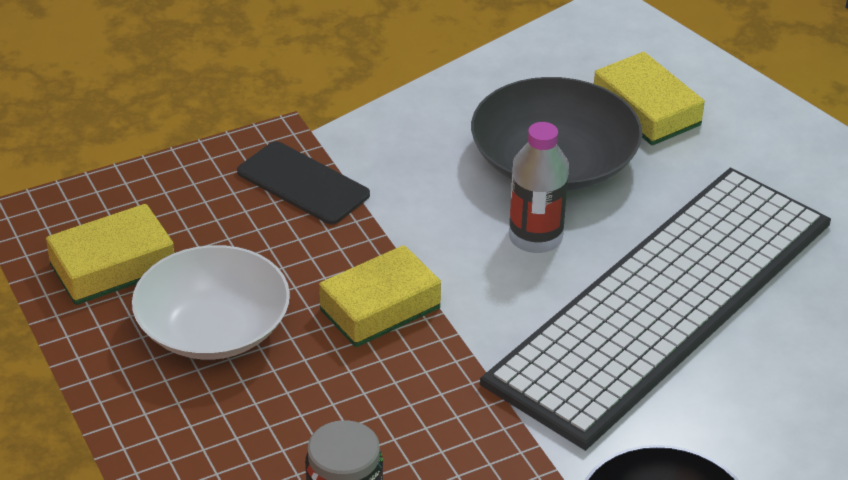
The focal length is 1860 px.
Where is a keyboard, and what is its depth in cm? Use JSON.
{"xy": [654, 307], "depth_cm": 188.3}
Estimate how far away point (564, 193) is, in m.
1.933
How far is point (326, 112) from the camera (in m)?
3.214
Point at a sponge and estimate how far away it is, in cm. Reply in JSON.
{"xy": [108, 253], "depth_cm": 190.1}
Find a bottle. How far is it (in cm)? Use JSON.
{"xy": [539, 191], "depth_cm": 191.2}
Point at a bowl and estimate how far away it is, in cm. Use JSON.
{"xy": [211, 301], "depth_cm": 190.0}
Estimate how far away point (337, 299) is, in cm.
185.5
